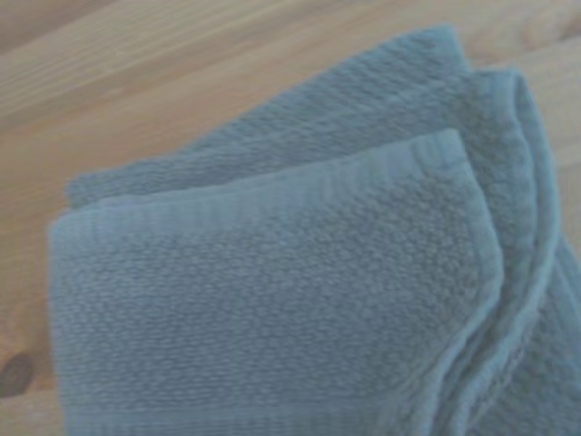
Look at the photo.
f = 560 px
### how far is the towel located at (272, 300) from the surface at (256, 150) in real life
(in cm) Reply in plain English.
About 6.9 cm, straight-line.

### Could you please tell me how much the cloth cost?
Sorry, the photo can't show its price.

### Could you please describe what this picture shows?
A folded grey-blue textured cloth, which looks like a towel, lies on a light wooden surface in a slightly blurry close-up.

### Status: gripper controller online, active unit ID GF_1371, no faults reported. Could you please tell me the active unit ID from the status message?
The active unit ID is GF_1371.

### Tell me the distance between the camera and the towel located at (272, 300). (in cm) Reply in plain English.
21.4 cm, roughly.

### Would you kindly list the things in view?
A folded towel and a wooden surface.

